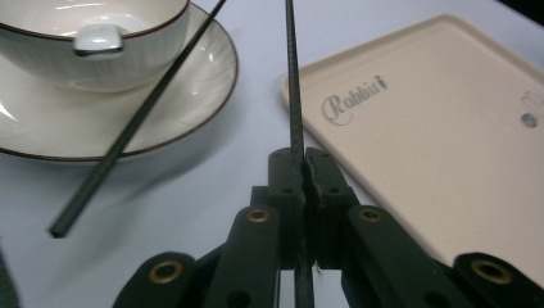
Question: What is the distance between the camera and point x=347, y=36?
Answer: 0.335 metres

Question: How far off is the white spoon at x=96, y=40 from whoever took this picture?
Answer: 0.115 metres

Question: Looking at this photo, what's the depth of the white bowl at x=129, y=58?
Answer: 0.150 metres

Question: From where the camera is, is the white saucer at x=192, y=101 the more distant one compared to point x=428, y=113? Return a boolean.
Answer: false

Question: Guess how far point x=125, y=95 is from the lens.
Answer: 0.201 metres

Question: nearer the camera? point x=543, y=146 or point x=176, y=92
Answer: point x=176, y=92

